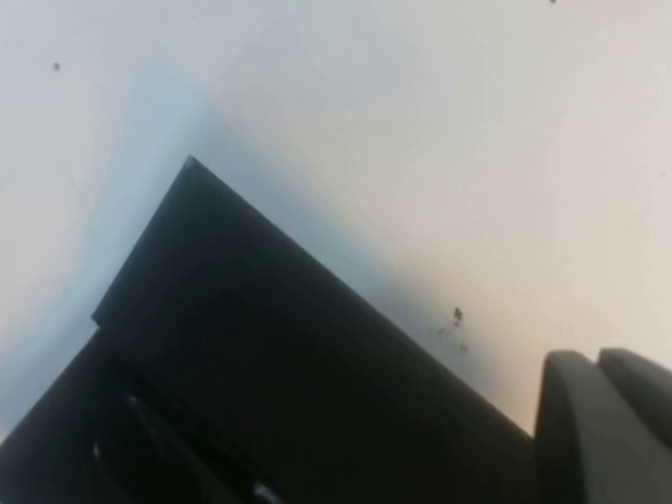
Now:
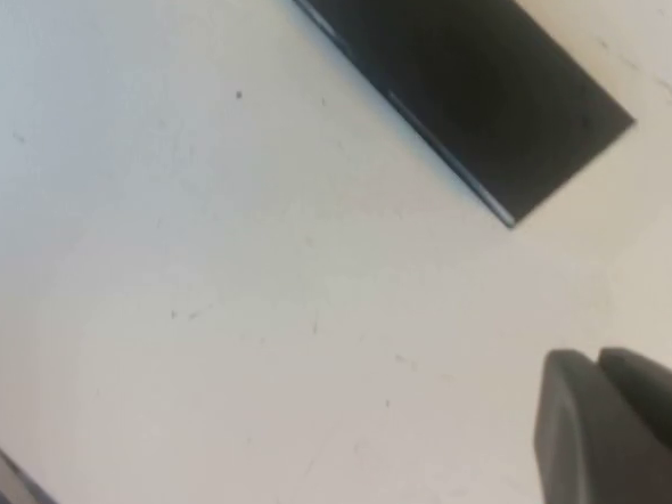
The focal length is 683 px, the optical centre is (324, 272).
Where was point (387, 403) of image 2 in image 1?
out of view
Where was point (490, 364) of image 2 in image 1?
out of view
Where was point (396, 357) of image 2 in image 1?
out of view
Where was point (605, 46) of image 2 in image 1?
out of view
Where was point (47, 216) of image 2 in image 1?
out of view
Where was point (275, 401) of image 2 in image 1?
out of view
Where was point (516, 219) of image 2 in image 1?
out of view
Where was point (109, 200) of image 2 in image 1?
out of view
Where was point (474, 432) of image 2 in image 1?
out of view
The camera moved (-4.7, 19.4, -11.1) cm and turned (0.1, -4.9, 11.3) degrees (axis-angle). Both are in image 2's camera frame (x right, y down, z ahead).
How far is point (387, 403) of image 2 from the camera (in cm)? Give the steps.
Same point in image 1: out of view, so can't triangulate
Depth by eye ≈ 35.4 cm
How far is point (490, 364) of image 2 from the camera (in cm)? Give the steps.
Same point in image 1: out of view, so can't triangulate
Depth by eye ≈ 34.5 cm
